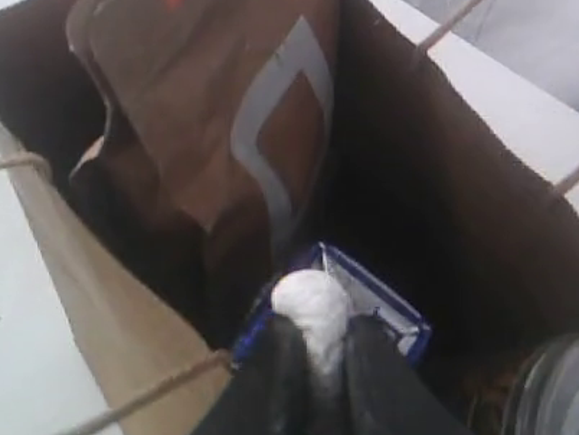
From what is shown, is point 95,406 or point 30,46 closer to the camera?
point 30,46

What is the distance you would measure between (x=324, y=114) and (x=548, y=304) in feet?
0.35

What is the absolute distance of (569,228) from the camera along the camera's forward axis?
22.0cm

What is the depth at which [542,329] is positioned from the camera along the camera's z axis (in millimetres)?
255

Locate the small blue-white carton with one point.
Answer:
[383,308]

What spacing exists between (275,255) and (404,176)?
0.240 ft

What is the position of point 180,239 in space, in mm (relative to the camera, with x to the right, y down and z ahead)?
(-32, 6, 208)

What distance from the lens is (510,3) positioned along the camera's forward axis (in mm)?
721

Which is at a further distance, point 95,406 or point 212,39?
point 95,406

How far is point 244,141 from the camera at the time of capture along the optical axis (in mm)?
220

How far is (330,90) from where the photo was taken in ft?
0.88

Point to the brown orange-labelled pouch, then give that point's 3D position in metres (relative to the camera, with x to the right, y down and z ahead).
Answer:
(218, 114), at (-0.021, -0.030, 0.207)

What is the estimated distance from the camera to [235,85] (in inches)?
8.53

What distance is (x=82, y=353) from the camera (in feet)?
1.45

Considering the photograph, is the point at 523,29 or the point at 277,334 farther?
the point at 523,29

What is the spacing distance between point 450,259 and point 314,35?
11.0 cm

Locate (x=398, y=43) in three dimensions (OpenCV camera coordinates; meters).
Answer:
(0.039, -0.062, 0.251)

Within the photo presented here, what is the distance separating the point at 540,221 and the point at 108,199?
136 mm

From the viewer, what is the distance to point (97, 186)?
0.661 ft
